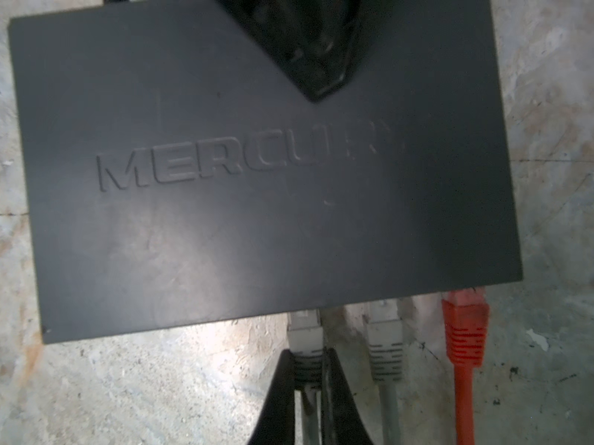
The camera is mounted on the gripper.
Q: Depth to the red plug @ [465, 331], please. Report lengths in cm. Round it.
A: 9 centimeters.
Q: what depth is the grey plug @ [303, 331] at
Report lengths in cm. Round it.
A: 9 centimeters.
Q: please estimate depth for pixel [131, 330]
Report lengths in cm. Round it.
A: 9 centimeters.
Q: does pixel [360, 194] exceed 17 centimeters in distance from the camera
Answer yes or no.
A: No.
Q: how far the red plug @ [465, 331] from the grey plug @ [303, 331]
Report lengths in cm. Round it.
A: 6 centimeters.
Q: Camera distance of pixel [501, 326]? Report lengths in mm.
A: 103 millimeters.
